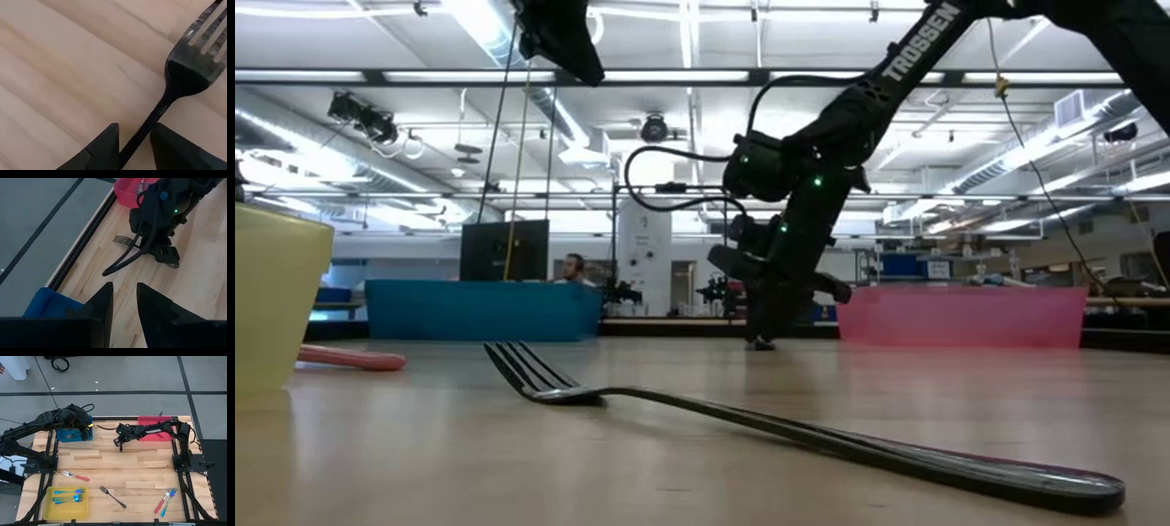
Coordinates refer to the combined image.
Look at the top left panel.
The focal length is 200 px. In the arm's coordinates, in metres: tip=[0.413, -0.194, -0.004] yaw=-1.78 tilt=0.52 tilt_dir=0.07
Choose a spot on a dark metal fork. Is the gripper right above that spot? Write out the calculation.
Dark metal fork: at (189, 67)
Where the gripper would land: (138, 130)
Offset right in the picture ~ 0.024 m
Offset up in the picture ~ 0.029 m
Picture right, in the arm's axes = (cos(yaw), sin(yaw)) = (cos(-1.78), sin(-1.78)) = (-0.208, -0.978)
Picture up, in the arm's axes = (-sin(yaw), cos(yaw)) = (0.978, -0.208)
Move = offset right * picture right + offset up * picture up = 0.024 * (-0.208, -0.978) + 0.029 * (0.978, -0.208) = (0.023, -0.030) m
New position = tip + move = (0.413, -0.194) + (0.023, -0.030) = (0.436, -0.224) m
Length of the move = sqrt(0.023**2 + (-0.030)**2) = 0.038 m
Lined up (within 0.02 m)? 0.038 >= 0.02, so no
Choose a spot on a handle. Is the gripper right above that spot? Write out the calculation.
Handle: at (133, 146)
Where the gripper would land: (138, 130)
Offset right in the picture ~ -0.003 m
Offset up in the picture ~ -0.008 m
Picture right, in the arm's axes = (cos(yaw), sin(yaw)) = (cos(-1.78), sin(-1.78)) = (-0.208, -0.978)
Picture up, in the arm's axes = (-sin(yaw), cos(yaw)) = (0.978, -0.208)
Move = offset right * picture right + offset up * picture up = -0.003 * (-0.208, -0.978) + (-0.008) * (0.978, -0.208) = (-0.007, 0.005) m
New position = tip + move = (0.413, -0.194) + (-0.007, 0.005) = (0.406, -0.189) m
Length of the move = sqrt((-0.007)**2 + 0.005**2) = 0.009 m
Lined up (within 0.02 m)? 0.009 < 0.02, so yes
